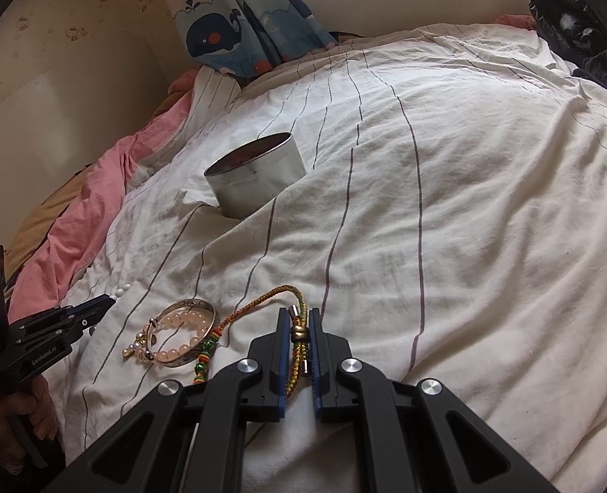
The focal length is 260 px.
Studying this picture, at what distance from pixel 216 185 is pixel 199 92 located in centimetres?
66.2

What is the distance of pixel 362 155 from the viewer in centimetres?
19.8

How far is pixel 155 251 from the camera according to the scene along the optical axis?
0.241 m

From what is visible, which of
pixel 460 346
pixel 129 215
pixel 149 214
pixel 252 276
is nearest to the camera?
pixel 460 346

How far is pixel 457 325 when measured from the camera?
0.089 metres

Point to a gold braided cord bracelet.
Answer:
(264, 300)

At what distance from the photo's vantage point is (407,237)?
0.140 meters

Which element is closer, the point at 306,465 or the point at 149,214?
the point at 306,465

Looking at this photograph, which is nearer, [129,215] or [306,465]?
[306,465]

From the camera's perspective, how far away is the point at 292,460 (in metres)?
0.066

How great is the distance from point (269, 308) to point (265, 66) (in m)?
0.966

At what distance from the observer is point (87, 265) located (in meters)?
0.341

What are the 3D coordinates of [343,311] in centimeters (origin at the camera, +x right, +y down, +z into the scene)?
(2.0, 3.3, 12.7)

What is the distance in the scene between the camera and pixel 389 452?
42 mm

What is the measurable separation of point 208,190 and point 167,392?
275mm

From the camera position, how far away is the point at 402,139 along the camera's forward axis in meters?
0.188

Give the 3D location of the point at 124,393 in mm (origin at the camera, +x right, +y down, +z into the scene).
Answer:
(-118, 96, 116)

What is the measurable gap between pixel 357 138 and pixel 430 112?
0.284 feet
